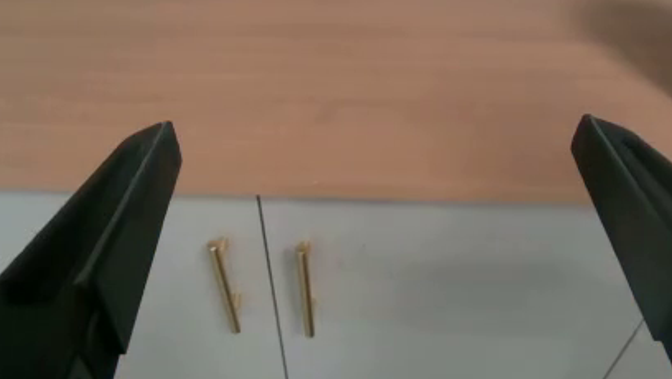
How far is the cupboard doors located at (440,312) from where the picture was taken? Answer: approximately 591 mm
In this picture, how far from the camera is the point at (154,46)? Answer: approximately 595 mm
If I'm looking through this camera, how far away is the point at (406,139)? Answer: approximately 470 mm
If you measured straight from the point at (406,139) to the cupboard doors located at (440,312) with a ruler, what would you get? Answer: approximately 221 mm
I'm trying to figure out if the point at (188,58) or the point at (325,114) is closer to the camera. Which? Answer: the point at (325,114)
From this vantage point, how far off is the point at (297,241)? Answer: approximately 503 mm
